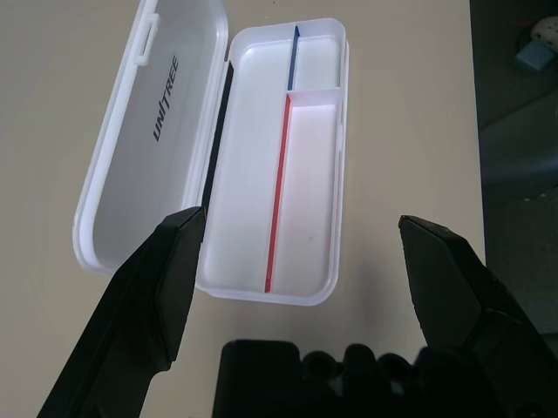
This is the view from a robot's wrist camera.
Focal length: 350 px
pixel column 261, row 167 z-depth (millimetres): 231
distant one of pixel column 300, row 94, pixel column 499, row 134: pixel column 499, row 134
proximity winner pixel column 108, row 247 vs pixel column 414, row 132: pixel column 108, row 247
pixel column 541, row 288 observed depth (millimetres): 792
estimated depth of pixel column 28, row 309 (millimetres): 245
